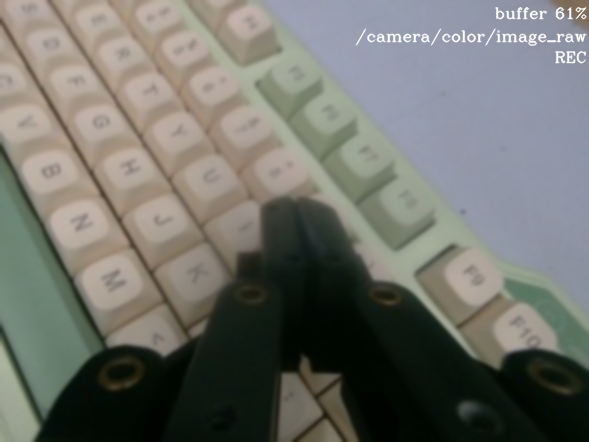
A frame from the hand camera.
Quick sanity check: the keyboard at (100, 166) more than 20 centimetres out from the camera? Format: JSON {"answer": false}
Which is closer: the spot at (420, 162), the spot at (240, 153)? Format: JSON {"answer": "spot at (240, 153)"}
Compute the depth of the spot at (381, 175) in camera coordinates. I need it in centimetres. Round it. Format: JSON {"answer_cm": 13}
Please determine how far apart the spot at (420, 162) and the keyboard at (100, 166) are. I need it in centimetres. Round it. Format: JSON {"answer_cm": 14}
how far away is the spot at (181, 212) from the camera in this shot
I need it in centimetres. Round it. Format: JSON {"answer_cm": 11}
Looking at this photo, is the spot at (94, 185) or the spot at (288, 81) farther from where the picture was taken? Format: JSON {"answer": "spot at (288, 81)"}
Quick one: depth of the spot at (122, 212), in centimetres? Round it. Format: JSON {"answer_cm": 11}
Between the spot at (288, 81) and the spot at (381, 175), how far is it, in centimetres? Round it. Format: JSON {"answer_cm": 5}
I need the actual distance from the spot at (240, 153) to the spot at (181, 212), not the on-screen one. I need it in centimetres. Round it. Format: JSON {"answer_cm": 3}
